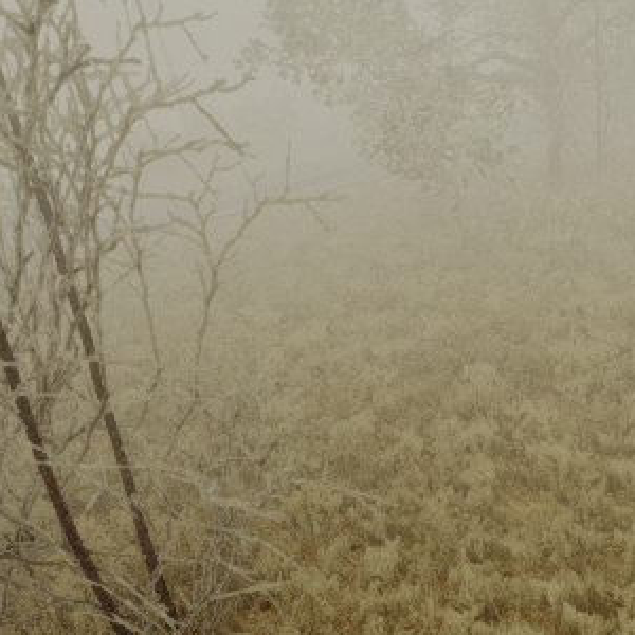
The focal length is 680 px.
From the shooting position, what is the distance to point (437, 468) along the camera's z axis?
23.6ft

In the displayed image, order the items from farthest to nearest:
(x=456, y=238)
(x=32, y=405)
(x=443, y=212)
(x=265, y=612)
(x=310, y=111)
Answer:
(x=310, y=111) → (x=443, y=212) → (x=456, y=238) → (x=32, y=405) → (x=265, y=612)

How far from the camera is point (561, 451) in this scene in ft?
21.2

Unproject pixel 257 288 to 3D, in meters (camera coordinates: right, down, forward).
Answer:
(-1.15, -0.54, 13.54)

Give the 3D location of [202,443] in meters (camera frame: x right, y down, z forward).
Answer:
(-1.40, 1.57, 8.42)

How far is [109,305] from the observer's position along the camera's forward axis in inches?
620

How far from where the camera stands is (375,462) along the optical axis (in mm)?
7621

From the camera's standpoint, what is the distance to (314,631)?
17.4 ft

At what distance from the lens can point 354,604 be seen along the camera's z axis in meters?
5.87

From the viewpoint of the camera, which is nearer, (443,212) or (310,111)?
(443,212)

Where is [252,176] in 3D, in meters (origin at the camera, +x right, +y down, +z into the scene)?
(-2.61, -5.85, 29.13)

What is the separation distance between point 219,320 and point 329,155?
1994 cm

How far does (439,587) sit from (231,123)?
108ft

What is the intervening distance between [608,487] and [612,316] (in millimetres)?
3747

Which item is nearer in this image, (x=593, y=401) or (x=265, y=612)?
(x=265, y=612)

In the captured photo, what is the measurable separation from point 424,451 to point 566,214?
8205mm

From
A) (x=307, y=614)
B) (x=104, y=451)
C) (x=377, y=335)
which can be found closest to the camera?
(x=307, y=614)

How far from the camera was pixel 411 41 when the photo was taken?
62.6 ft

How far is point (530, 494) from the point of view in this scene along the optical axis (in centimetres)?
696

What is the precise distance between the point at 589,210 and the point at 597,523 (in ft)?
31.9

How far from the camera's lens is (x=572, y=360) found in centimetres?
851

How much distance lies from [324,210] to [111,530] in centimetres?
1334

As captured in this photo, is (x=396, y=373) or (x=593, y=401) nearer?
(x=593, y=401)
